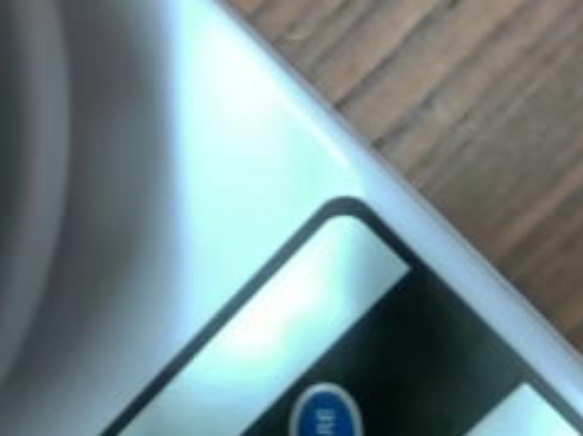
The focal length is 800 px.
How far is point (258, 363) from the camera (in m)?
0.122
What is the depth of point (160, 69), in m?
0.121
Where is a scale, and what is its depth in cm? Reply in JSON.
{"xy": [287, 351], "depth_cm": 12.1}
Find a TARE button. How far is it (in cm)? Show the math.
Location: (324, 420)
Endpoints: (290, 432), (363, 432)
Size in the image = 363 - 290 = 73 px
Physical size: about 1.1 cm
Depth = focal length * physical size / size in the image = 800 * 1.1 / 73 = 12.1 cm
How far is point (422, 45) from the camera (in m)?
0.135
